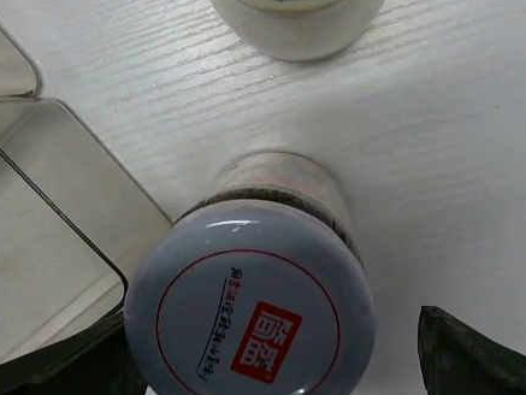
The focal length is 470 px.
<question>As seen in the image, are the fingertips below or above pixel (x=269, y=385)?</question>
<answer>above</answer>
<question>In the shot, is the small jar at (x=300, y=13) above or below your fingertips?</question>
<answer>above</answer>
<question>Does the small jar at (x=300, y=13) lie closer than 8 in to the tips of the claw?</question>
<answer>yes</answer>
